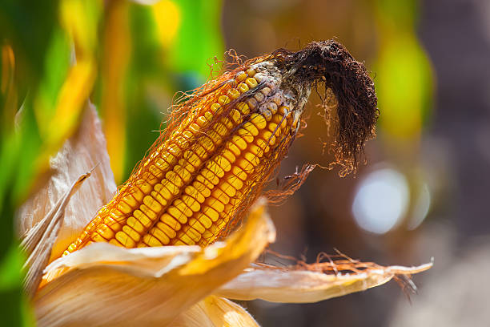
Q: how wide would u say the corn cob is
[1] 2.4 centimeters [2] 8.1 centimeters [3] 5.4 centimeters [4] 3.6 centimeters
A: 3
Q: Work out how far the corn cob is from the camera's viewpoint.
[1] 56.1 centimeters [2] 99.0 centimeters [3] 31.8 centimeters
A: 3
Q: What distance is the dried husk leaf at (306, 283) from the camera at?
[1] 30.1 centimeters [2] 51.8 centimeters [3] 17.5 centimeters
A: 1
